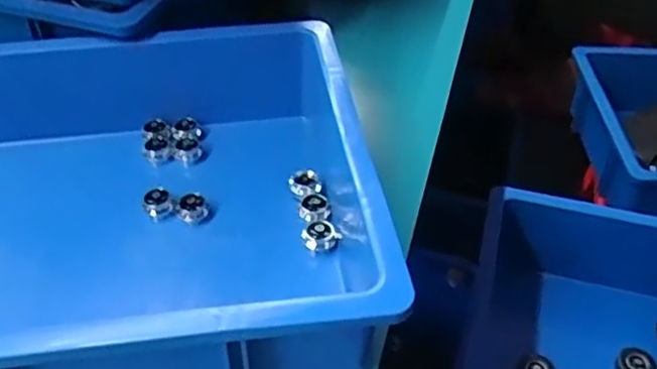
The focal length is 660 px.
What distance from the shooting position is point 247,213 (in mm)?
521

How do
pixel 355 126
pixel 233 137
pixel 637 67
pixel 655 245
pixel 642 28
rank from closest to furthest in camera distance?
1. pixel 355 126
2. pixel 233 137
3. pixel 655 245
4. pixel 637 67
5. pixel 642 28

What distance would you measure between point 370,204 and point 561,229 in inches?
16.14

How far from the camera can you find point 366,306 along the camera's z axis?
34.5cm

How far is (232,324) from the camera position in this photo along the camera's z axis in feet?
1.105

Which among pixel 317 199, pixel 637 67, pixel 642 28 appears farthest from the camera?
pixel 642 28

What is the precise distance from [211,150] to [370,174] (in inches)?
7.84

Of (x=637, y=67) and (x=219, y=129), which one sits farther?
(x=637, y=67)

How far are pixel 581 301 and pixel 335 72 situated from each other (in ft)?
1.491

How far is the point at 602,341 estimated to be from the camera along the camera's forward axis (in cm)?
76.7

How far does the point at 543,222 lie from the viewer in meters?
0.735

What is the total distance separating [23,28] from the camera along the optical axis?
0.553 m

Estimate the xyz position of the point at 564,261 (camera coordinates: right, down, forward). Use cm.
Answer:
(27.3, 8.9, 76.5)

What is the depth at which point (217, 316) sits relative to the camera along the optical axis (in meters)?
0.339

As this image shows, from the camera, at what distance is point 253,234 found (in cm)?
50.8

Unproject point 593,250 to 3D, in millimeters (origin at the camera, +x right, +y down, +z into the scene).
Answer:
(296, 74, 742)

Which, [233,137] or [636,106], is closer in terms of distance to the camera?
[233,137]

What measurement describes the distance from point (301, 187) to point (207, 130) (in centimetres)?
12.0

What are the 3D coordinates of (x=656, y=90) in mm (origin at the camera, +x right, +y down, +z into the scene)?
(499, -143, 1007)

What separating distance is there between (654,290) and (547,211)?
0.159 metres

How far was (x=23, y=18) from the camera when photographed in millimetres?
551

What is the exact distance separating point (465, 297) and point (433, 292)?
50 millimetres

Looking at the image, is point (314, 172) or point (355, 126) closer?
point (355, 126)
